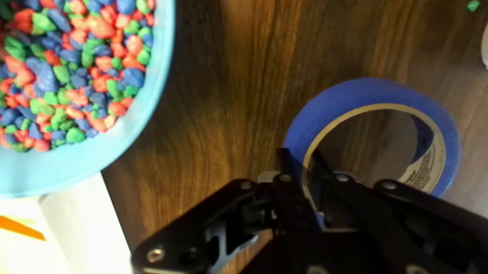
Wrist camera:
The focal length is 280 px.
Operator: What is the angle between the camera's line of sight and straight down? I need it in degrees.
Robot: 26
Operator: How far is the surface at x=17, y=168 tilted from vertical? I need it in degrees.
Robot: 26
